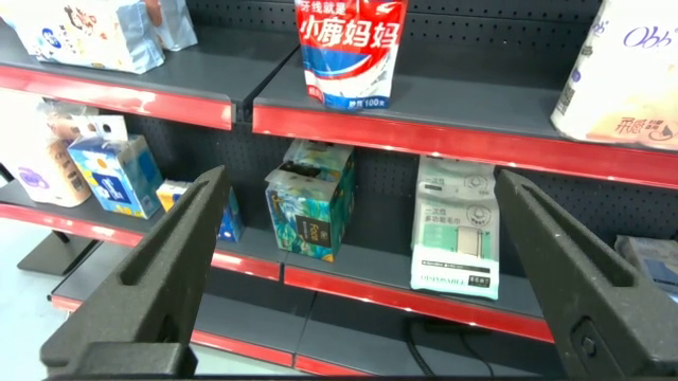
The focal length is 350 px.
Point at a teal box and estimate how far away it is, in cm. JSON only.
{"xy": [113, 162], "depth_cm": 69.8}
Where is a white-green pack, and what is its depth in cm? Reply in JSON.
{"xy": [456, 231], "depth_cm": 69.9}
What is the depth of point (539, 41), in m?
0.592
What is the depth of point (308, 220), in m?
0.665
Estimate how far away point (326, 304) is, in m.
1.011
